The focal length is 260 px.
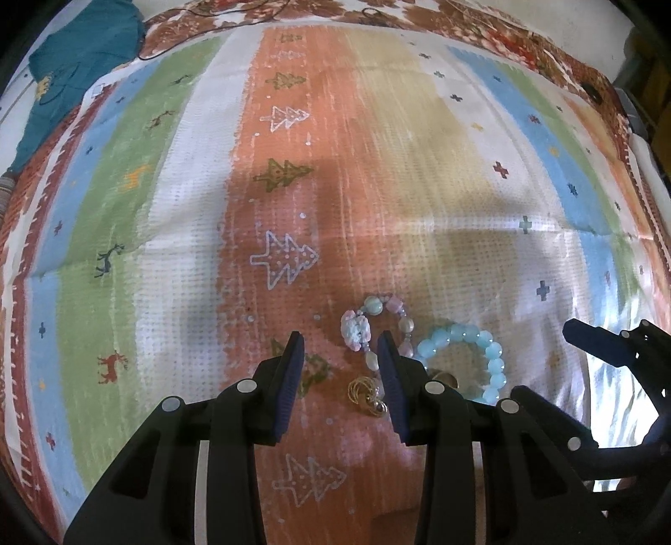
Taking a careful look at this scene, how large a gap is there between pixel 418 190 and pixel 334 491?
0.208m

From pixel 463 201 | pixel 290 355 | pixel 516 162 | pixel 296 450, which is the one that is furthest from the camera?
pixel 516 162

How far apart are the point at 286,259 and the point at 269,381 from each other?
0.286ft

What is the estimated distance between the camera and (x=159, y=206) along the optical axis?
6.13 inches

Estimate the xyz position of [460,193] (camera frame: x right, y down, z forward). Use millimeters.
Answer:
(93, -64, 177)

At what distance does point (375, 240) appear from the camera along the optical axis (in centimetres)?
16.3

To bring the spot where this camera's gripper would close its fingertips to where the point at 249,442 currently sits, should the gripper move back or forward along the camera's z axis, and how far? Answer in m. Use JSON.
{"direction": "back", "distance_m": 0.073}

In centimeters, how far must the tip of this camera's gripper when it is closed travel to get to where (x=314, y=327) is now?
2.1

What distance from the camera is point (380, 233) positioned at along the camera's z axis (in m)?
0.164

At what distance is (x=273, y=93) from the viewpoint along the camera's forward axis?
20.0cm

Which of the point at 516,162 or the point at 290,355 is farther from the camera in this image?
the point at 516,162

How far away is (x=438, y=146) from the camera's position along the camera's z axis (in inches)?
7.51

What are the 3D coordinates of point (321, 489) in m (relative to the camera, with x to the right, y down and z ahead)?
(-0.011, 0.124, 0.112)

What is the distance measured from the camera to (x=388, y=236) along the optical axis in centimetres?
16.4

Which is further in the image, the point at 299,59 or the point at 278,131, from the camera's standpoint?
the point at 299,59

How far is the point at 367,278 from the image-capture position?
0.511ft

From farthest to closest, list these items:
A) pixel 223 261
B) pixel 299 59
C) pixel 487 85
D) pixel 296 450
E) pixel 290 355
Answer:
1. pixel 487 85
2. pixel 299 59
3. pixel 223 261
4. pixel 296 450
5. pixel 290 355

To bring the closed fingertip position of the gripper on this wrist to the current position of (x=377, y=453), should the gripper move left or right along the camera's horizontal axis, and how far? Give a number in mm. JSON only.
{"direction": "right", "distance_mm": 22}

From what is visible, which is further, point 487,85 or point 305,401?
point 487,85

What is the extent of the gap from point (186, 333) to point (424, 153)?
219 mm

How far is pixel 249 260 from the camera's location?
0.500 ft

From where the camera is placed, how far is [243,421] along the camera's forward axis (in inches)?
2.45

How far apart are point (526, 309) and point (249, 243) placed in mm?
200

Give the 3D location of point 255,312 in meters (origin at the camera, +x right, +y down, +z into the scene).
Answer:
(-0.049, 0.021, 0.144)

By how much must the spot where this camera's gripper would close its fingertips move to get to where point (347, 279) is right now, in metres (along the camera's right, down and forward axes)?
(0.005, -0.033, 0.024)

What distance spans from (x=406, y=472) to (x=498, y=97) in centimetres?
42.7

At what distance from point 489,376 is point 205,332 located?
7.18 inches
